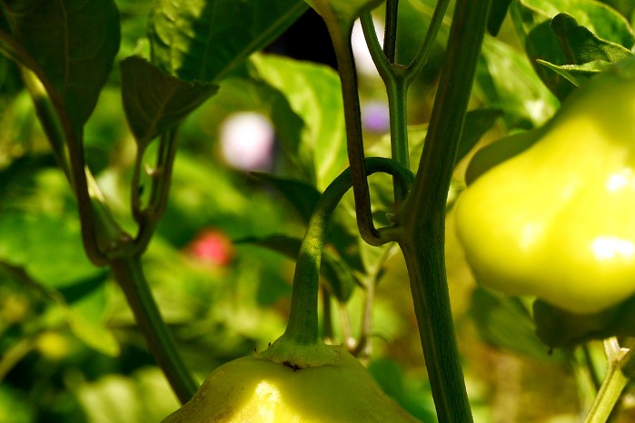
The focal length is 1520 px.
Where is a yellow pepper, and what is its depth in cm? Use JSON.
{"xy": [626, 216], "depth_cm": 24.2}
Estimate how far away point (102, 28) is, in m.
0.338
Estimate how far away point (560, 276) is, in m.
0.238
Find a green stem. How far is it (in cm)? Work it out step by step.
Pixel: (355, 133)
Edges: (339, 24), (370, 244)
Size in the image = sqrt((370 - 339)^2 + (244 - 24)^2) = 222 px
Physical size ≈ 4.0 cm
Distance = focal length * physical size / size in the image = 1520 * 4.0 / 222 = 27.4 cm
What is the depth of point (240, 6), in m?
0.344
